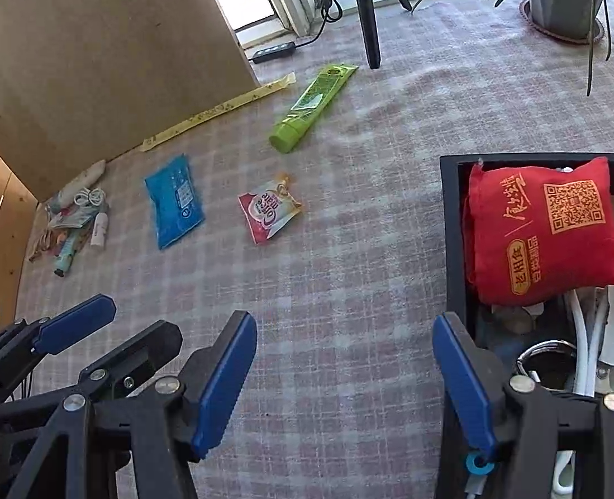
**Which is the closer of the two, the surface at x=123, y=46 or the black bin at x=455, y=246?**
the black bin at x=455, y=246

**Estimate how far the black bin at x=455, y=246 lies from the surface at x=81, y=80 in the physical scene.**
53.2 cm

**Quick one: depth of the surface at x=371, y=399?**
24.6 cm

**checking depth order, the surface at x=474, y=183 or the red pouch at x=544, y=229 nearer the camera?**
the red pouch at x=544, y=229

